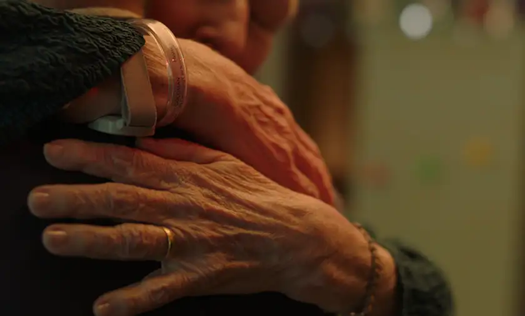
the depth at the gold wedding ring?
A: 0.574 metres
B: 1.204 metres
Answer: A
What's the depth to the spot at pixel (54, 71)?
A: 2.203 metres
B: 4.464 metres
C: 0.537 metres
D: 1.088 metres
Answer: C
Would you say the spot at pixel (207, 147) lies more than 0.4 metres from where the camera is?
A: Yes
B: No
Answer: A
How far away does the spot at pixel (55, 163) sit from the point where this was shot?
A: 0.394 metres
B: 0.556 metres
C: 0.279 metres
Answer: B
